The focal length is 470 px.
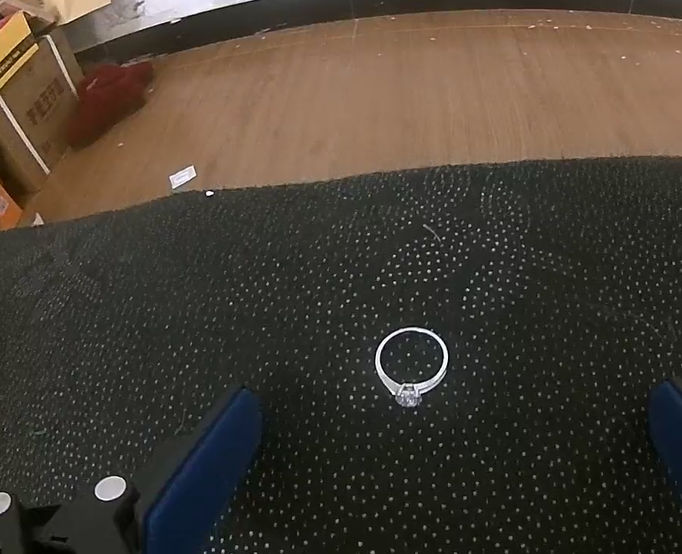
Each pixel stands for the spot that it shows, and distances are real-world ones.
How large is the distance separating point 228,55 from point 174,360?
4.030 ft

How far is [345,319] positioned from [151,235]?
87 mm

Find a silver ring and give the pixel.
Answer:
[412, 365]

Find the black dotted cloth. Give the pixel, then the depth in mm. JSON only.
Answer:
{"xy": [527, 256], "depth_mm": 129}

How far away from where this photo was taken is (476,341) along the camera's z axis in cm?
11.9

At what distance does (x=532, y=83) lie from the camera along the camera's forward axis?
0.87 m

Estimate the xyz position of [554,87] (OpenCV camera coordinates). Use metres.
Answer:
(0.432, -0.401, 0.854)

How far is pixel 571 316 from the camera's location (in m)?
0.12

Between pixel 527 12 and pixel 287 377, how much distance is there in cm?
129.0

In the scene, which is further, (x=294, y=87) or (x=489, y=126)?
(x=294, y=87)

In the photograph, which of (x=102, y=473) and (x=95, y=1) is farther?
(x=95, y=1)

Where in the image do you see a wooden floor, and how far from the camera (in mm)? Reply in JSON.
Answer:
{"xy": [489, 95], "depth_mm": 868}

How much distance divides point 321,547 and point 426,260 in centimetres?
8.5

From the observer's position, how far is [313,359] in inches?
4.98

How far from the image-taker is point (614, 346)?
0.11 m

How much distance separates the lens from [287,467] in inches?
4.38

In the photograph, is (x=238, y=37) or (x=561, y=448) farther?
(x=238, y=37)

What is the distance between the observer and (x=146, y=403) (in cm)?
12.9

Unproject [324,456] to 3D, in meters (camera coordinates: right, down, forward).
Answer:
(-0.006, 0.044, 0.111)

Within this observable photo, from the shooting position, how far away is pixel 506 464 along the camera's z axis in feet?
0.33
